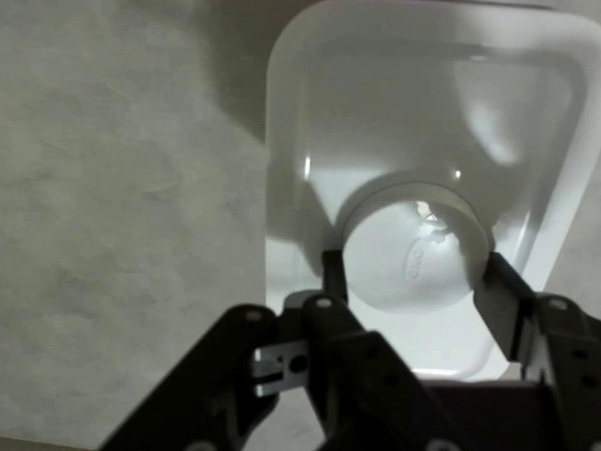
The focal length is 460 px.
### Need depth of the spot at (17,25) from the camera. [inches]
12in

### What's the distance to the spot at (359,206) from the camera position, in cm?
16cm

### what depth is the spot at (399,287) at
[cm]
16cm

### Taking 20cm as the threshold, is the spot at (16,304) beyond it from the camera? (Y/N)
Y

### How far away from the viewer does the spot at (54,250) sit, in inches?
16in

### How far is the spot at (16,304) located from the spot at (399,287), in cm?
41cm

